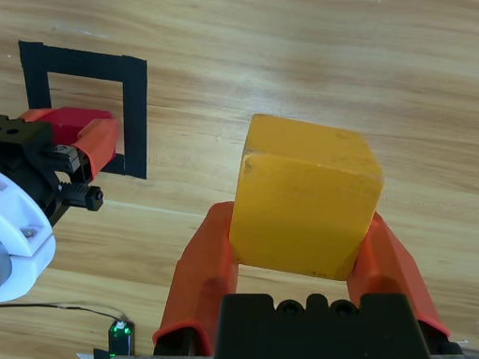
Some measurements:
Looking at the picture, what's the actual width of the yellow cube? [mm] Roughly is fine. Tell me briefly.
42 mm or so.
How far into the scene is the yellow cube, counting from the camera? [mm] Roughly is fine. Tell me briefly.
It's about 108 mm away.
